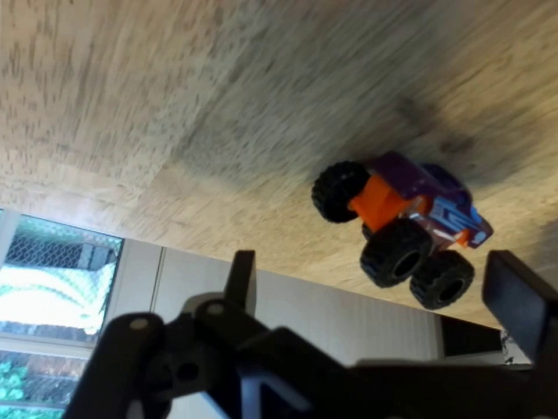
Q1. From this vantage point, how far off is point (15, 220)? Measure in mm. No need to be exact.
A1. 1241 millimeters

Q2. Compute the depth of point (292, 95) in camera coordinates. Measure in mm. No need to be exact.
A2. 151 millimeters

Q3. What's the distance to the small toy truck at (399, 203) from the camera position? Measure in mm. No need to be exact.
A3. 163 millimeters

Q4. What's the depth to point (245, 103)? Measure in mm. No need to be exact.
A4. 156 millimeters

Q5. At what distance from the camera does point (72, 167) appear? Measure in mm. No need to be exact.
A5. 206 millimeters

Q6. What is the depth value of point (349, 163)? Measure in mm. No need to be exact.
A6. 184 millimeters

